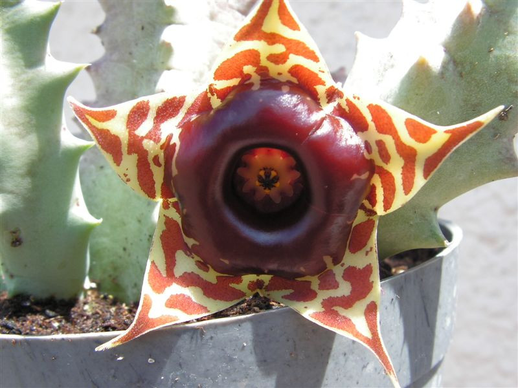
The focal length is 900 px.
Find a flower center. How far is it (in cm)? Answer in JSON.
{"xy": [267, 179], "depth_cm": 13.0}
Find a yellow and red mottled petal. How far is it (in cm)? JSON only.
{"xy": [403, 147], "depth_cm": 11.8}
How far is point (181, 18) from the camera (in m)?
0.16
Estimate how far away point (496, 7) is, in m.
0.13
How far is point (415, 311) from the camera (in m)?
0.14
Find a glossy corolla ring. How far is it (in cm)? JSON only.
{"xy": [279, 214], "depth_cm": 13.0}
